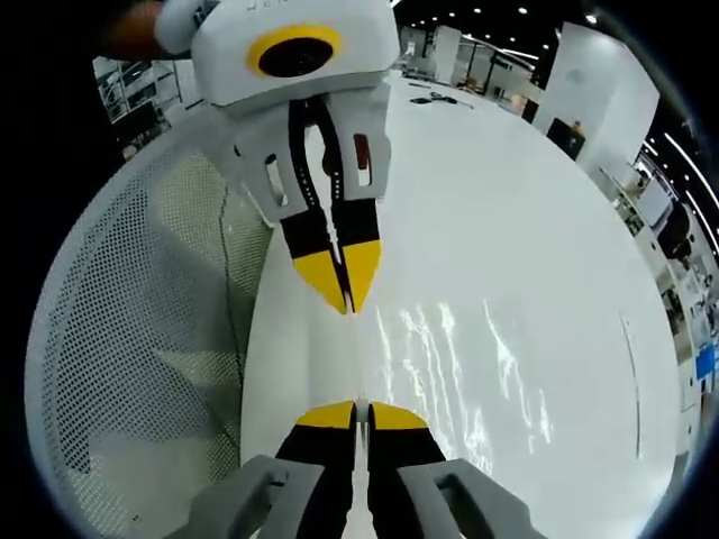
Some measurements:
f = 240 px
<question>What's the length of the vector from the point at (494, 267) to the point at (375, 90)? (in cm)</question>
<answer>23.3 centimetres.</answer>
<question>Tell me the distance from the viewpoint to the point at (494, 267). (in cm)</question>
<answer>24.4 centimetres.</answer>
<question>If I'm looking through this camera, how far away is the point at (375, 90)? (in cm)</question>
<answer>8.0 centimetres.</answer>
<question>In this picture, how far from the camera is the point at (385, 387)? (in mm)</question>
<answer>173 millimetres.</answer>
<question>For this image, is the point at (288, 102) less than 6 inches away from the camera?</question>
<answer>Yes.</answer>
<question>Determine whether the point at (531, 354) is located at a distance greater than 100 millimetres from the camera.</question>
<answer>Yes.</answer>
